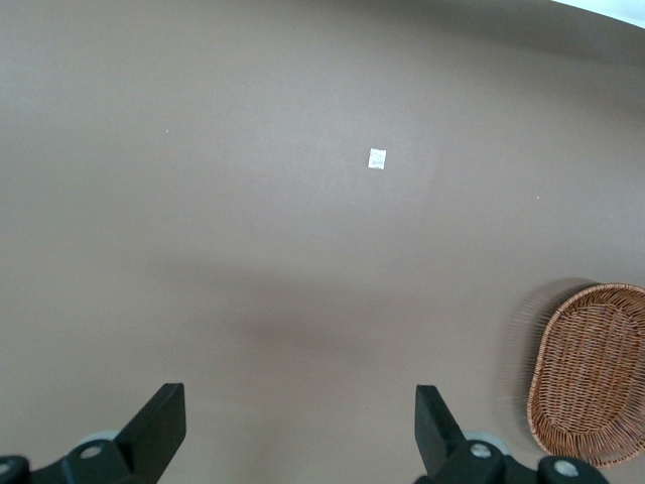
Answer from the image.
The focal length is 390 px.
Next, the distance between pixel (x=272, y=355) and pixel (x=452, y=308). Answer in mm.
Approximately 295 mm
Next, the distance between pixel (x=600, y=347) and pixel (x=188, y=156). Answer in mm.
Approximately 720 mm
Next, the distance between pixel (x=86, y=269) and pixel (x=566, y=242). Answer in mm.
Approximately 749 mm
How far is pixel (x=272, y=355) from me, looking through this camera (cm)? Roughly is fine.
Approximately 62 cm
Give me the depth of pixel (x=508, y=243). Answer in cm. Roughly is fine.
Approximately 61 cm
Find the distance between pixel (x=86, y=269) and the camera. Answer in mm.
Approximately 594 mm
